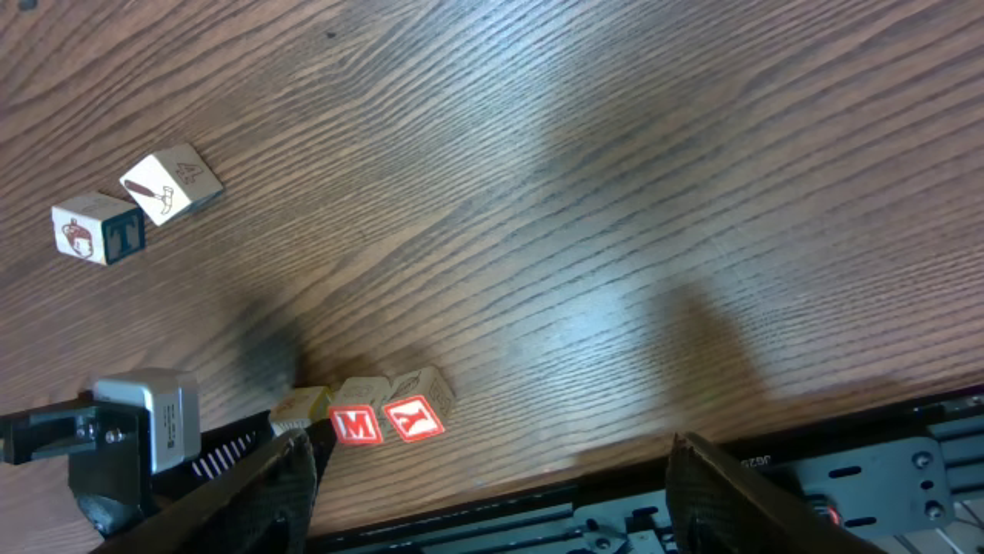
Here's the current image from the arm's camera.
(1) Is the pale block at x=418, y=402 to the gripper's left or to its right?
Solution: Left
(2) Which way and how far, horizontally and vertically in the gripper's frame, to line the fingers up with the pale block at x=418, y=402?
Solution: Left 42 millimeters, down 121 millimeters
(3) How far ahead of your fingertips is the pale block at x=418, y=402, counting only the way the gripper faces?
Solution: 166 millimeters
